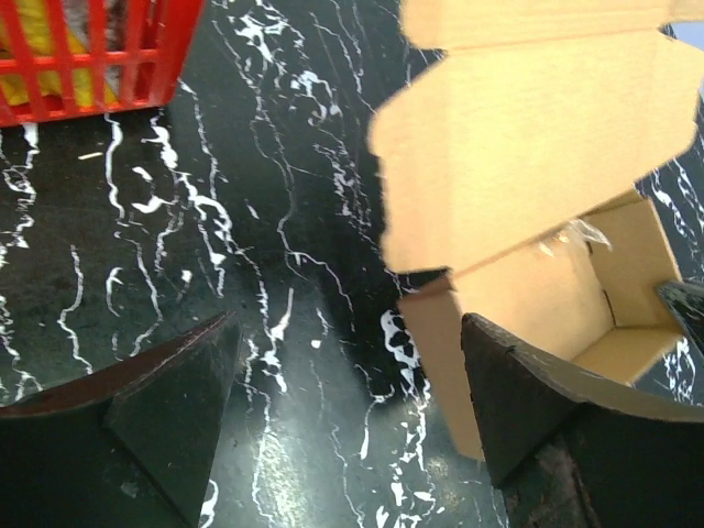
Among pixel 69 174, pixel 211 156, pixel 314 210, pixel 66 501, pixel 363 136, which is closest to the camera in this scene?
pixel 66 501

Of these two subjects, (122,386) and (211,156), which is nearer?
(122,386)

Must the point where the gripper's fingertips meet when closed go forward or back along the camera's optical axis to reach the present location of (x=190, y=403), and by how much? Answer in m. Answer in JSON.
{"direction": "back", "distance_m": 0.043}

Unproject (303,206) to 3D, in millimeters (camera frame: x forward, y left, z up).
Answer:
(297, 35, 43)

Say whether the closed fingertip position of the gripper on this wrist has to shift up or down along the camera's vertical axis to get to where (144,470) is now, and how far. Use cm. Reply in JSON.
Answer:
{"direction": "down", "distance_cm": 2.0}

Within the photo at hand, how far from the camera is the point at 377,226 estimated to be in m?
0.318

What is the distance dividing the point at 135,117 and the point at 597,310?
342mm

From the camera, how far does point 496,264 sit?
0.890ft

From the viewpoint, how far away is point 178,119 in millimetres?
275

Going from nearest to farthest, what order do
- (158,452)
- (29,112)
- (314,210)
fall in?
(158,452), (29,112), (314,210)

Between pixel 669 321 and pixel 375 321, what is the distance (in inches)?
7.81

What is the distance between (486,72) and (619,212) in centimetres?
18.8

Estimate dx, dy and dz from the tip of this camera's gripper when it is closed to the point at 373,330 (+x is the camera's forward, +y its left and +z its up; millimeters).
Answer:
(148, -16, -24)

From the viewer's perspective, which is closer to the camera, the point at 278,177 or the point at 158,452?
the point at 158,452

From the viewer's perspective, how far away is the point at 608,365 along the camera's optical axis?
263 mm

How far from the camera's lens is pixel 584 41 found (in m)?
0.175

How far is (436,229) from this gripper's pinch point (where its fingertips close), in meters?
0.053

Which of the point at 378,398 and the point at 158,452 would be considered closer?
the point at 158,452

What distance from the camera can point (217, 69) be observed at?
29.4cm

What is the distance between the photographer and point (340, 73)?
337 mm

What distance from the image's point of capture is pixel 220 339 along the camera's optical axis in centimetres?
12.9

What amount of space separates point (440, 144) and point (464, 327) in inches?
2.64

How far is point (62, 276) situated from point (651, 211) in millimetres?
357

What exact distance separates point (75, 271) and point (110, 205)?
4.2cm

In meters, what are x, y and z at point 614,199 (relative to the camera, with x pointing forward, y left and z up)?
(0.287, -0.176, 0.046)

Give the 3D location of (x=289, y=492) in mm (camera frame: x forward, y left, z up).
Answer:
(252, 38, -132)

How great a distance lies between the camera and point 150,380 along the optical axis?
0.086 m
